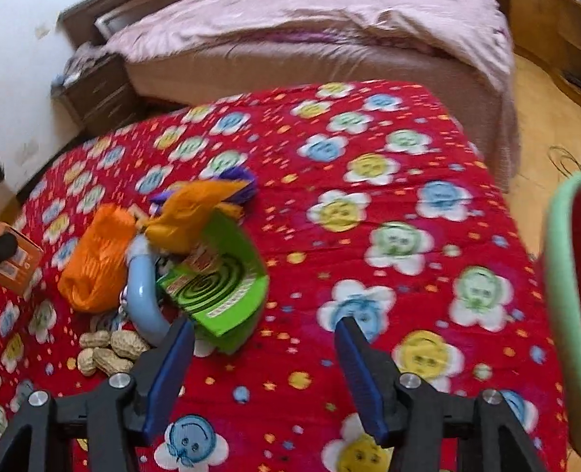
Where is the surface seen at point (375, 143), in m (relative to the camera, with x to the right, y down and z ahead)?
(0.072, -0.078, 0.237)

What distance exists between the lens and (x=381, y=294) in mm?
155

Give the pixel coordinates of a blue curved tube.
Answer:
(143, 294)

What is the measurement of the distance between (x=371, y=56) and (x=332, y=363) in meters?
0.80

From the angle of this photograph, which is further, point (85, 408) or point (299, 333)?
point (299, 333)

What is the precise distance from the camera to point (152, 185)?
0.26 metres

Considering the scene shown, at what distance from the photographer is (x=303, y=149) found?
9.68 inches

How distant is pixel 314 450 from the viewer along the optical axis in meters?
0.11

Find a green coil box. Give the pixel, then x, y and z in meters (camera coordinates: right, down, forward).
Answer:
(218,284), at (-0.041, 0.028, 0.165)

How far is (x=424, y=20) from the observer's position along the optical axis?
53.9 cm

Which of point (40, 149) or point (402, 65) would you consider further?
point (40, 149)

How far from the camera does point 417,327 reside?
0.458ft

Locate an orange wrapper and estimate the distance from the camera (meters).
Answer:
[189,211], 0.143 meters

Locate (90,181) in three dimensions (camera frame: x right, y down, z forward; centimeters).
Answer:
(-23.7, -6.8, 29.5)

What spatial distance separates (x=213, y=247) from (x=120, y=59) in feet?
6.02

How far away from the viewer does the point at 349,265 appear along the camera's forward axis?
0.17 metres

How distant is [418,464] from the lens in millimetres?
46

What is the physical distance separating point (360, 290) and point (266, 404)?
0.256 feet

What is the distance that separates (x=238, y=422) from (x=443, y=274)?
0.445 feet

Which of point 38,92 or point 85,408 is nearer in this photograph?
point 85,408
